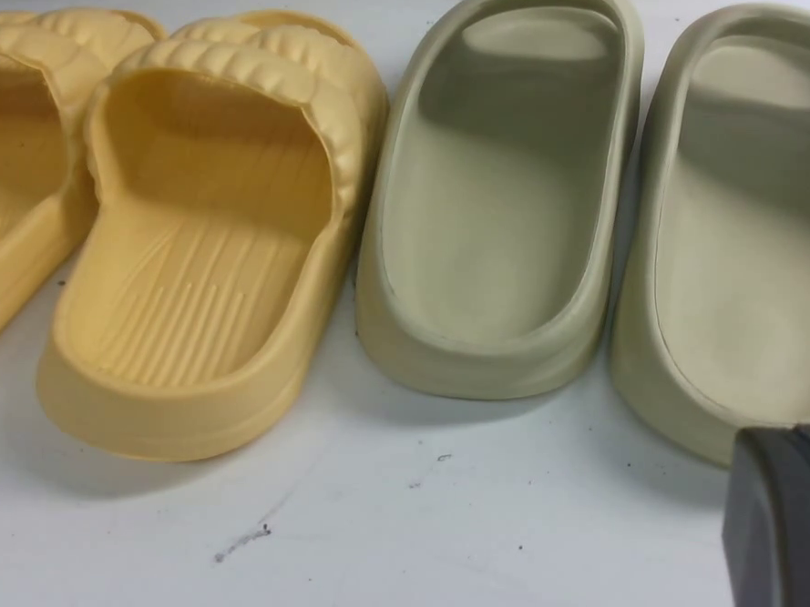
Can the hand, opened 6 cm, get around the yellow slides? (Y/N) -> N
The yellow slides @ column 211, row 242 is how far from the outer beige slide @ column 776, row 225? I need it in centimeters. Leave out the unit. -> 20.9
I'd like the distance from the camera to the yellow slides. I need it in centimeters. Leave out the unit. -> 30.7
